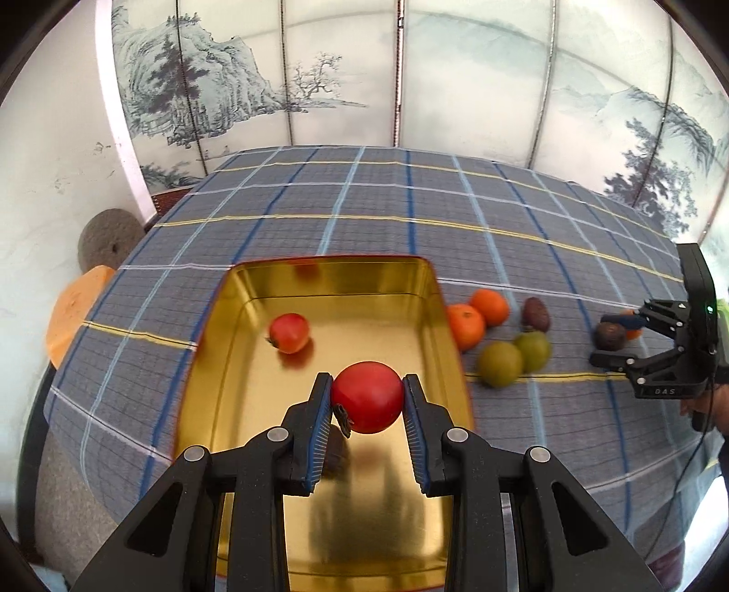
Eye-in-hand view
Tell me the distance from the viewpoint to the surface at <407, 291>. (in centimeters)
25.9
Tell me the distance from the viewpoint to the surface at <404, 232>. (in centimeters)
33.7
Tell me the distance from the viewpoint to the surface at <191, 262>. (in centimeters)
30.8
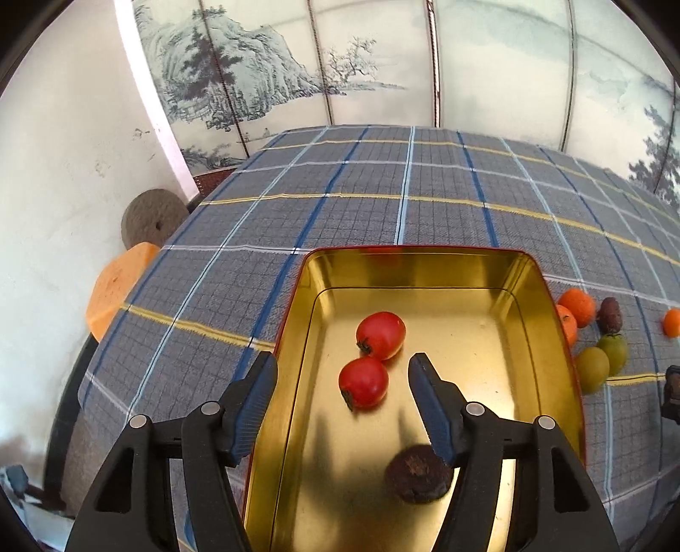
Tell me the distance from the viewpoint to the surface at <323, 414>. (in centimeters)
15.7
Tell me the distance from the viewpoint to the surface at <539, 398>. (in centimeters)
12.7
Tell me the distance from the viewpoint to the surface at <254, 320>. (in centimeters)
21.8
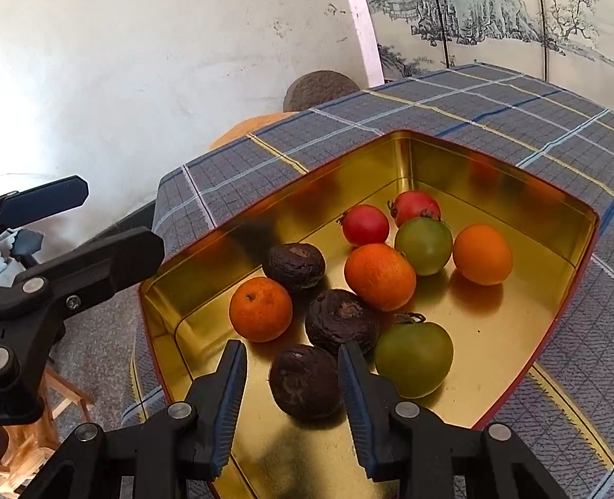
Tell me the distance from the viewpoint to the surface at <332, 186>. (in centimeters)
23.4
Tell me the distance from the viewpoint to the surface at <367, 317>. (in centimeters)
15.7
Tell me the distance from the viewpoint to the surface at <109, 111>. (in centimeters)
120.7
